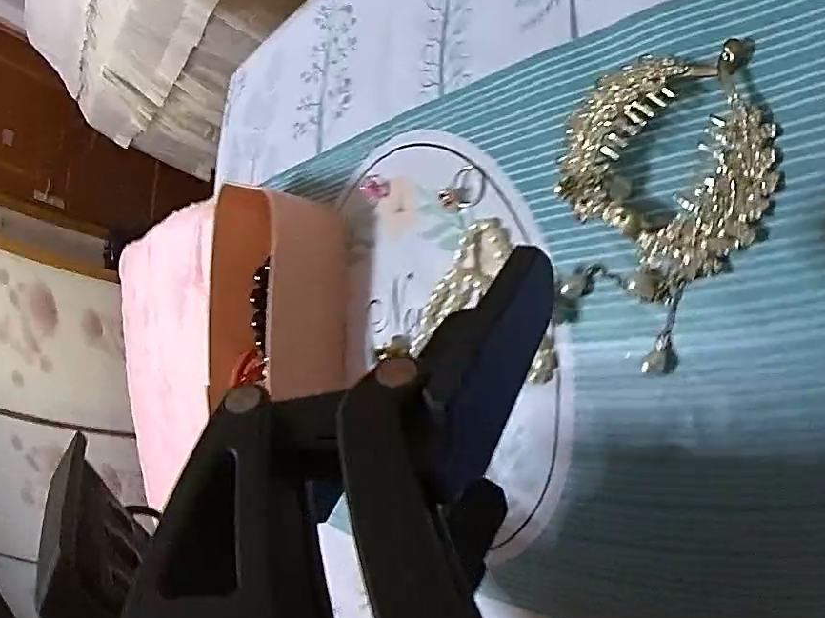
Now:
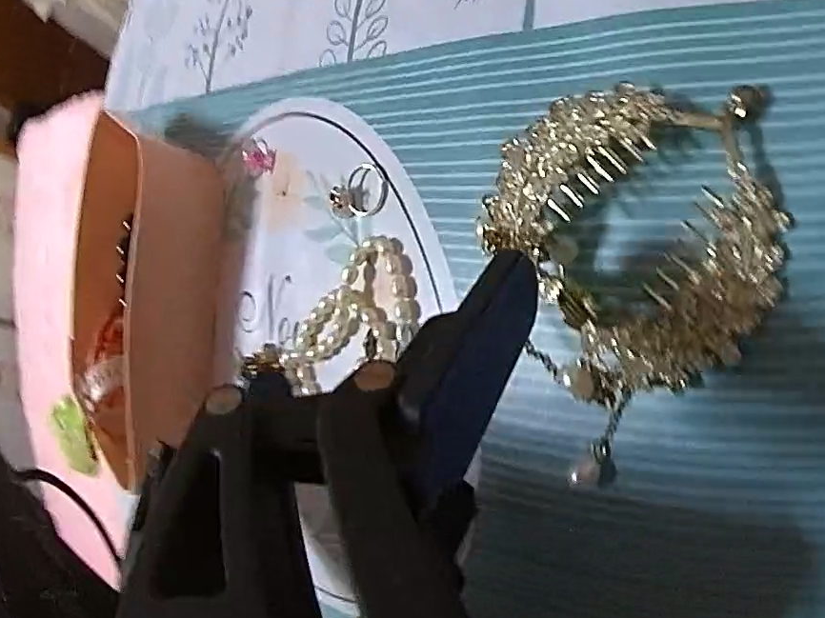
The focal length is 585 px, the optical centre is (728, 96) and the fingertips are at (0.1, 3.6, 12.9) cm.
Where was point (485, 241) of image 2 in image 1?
[562, 193]
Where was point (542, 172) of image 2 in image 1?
[594, 129]
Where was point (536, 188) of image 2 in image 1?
[592, 140]
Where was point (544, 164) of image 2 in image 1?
[595, 123]
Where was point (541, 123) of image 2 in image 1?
[590, 96]
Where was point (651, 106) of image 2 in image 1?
[665, 66]
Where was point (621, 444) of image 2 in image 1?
[680, 333]
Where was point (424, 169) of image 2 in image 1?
[512, 158]
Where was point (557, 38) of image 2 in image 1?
[597, 40]
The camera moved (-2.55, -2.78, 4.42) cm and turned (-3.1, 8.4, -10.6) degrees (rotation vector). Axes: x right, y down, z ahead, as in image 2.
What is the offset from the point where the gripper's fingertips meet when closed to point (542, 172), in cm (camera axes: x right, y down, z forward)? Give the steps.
In image 1: (594, 129)
Lens distortion: small
With the camera's turn undone = (594, 129) rotated by (3.1, -8.4, 10.6) degrees = (499, 64)
Disparity in y = 64 − 172 = -108 px
Pixels from centre = 64 − 96 = -32 px
Depth = (focal length × move down − pixels from centre × move ahead) / disparity = (585 × (-2.78) − (-32) × 4.42) / (-108) = (-1626.3 − (-141.44)) / (-108) = -1484.86 / (-108) = 13.7 cm
Right of the camera ≈ -4.6 cm
Down from the camera ≈ 1.9 cm
Offset = (right, down, depth) − fingertips = (-4.6, 1.9, 13.7) − (0.1, 3.6, 12.9) = (-4.7, -1.7, 0.8) cm
Between the fingers? maybe
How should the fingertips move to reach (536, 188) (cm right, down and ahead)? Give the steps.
In image 1: (592, 140)
Lens distortion: small
With the camera's turn undone = (592, 140) rotated by (3.1, -8.4, 10.6) degrees = (495, 75)
Disparity in y = 75 − 188 = -113 px
Pixels from centre = 75 − 96 = -21 px
Depth = (focal length × move down − pixels from centre × move ahead) / disparity = (585 × (-2.78) − (-21) × 4.42) / (-113) = (-1626.3 − (-92.82)) / (-113) = -1533.48 / (-113) = 13.6 cm
Right of the camera ≈ -4.7 cm
Down from the camera ≈ 2.2 cm
Offset = (right, down, depth) − fingertips = (-4.7, 2.2, 13.6) − (0.1, 3.6, 12.9) = (-4.8, -1.4, 0.7) cm
Between the fingers? maybe
